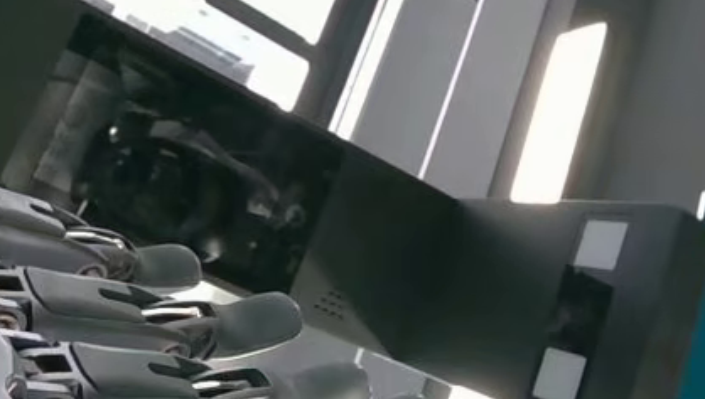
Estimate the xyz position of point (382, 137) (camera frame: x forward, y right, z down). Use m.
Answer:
(2.561, 0.096, -0.220)

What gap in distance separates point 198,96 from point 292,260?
5.50 inches

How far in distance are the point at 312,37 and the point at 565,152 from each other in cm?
110.8

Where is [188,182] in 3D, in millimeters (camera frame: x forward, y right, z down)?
(503, -116, -12)

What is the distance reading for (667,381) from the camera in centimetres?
44.5

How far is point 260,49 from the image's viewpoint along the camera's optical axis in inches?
100.24

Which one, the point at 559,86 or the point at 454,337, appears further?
the point at 559,86

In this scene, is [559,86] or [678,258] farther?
[559,86]

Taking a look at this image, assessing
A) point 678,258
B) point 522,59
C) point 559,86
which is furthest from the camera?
point 522,59

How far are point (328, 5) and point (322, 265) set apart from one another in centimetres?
222.4

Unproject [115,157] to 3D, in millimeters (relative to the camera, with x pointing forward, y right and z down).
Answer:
(479, -161, -28)

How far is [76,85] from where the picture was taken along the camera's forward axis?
465 millimetres

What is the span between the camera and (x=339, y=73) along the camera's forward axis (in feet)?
8.599

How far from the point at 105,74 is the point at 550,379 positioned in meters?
0.349

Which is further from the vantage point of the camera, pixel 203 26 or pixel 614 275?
pixel 203 26

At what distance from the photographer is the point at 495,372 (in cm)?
51.3

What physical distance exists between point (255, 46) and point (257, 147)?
2.095m

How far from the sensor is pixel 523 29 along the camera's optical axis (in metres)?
2.806

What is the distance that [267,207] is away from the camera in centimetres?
53.3

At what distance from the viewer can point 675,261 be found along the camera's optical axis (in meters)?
0.448

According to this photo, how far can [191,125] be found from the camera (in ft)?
1.650

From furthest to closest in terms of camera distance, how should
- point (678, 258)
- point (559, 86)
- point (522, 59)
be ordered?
point (522, 59) → point (559, 86) → point (678, 258)

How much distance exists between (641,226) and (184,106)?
0.307m
